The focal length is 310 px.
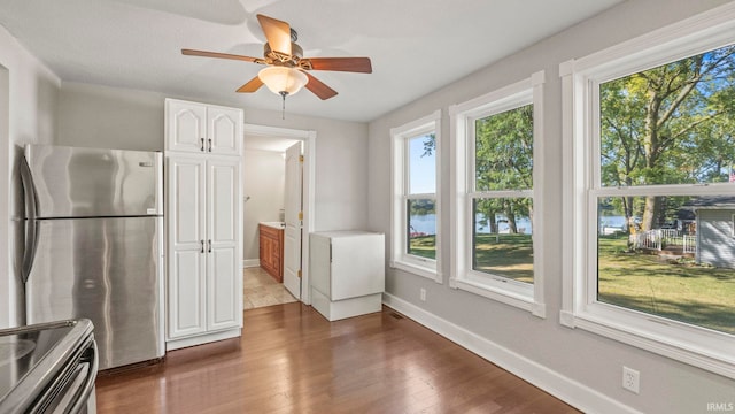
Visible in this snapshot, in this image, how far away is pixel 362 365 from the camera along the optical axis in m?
2.51

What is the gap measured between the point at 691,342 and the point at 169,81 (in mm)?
4113

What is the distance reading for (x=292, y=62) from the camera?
6.18 feet

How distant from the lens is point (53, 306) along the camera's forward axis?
224cm

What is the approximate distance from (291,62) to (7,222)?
213cm

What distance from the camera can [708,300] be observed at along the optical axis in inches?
64.1

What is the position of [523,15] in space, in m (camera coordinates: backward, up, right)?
(-1.88, 1.14, 0.93)

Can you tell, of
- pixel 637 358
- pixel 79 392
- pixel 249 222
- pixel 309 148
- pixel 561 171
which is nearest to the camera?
pixel 79 392

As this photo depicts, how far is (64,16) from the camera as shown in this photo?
1877mm

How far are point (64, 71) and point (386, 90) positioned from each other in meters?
2.75

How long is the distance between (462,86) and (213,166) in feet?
7.84

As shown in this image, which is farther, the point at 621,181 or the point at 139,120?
the point at 139,120

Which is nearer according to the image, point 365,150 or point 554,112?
point 554,112

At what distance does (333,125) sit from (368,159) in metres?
0.64

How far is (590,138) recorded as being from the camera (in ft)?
6.67

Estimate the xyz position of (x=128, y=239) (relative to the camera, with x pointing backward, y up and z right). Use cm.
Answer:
(-245, -25, -186)

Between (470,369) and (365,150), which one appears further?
(365,150)

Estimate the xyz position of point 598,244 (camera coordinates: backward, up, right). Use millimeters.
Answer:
(-2027, -241, 1491)

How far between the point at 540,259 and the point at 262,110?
126 inches

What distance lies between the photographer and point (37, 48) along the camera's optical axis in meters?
2.24

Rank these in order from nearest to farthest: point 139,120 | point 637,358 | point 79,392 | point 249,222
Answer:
point 79,392, point 637,358, point 139,120, point 249,222

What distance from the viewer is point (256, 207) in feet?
21.1

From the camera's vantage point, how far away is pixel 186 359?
2.64 metres
